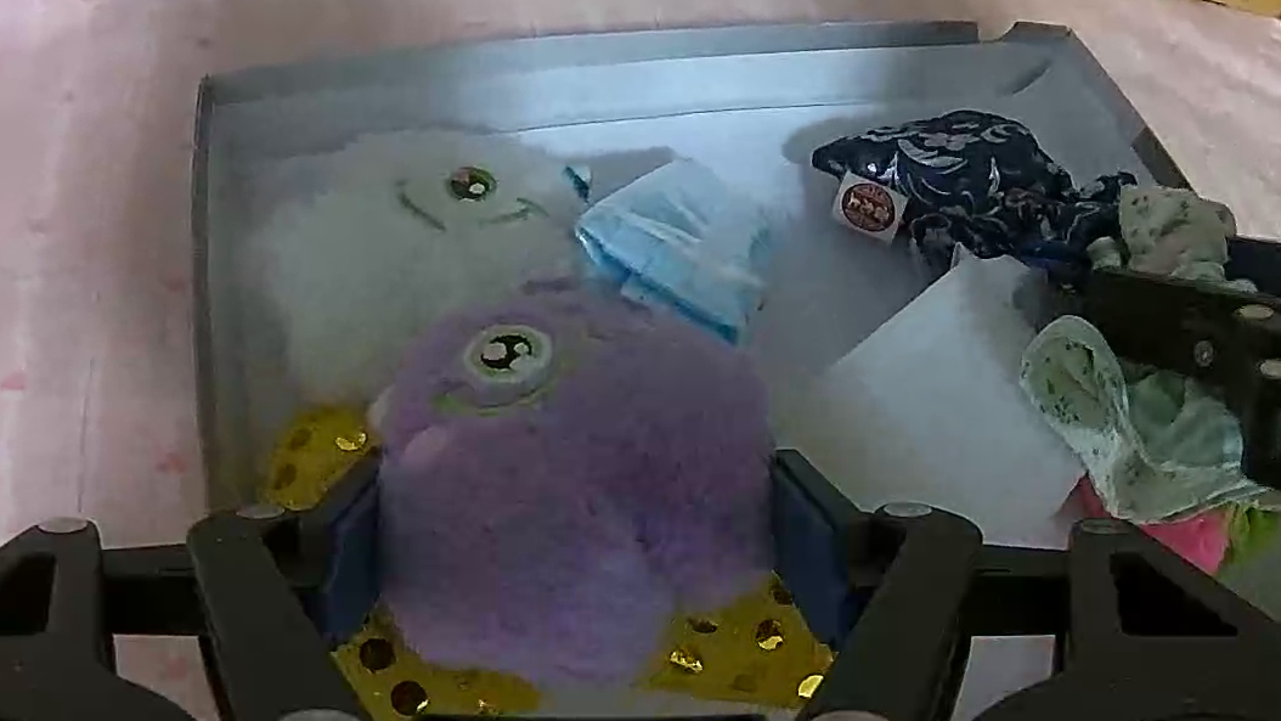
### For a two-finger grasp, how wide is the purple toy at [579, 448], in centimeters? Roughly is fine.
About 6 centimeters

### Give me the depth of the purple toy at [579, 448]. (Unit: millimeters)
About 127 millimeters

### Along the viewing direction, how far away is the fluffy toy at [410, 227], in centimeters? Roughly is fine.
About 19 centimeters

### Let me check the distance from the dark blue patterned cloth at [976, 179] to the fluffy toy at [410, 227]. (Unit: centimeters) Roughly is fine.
About 15 centimeters

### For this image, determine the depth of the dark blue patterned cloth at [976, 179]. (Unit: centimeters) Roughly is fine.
About 23 centimeters

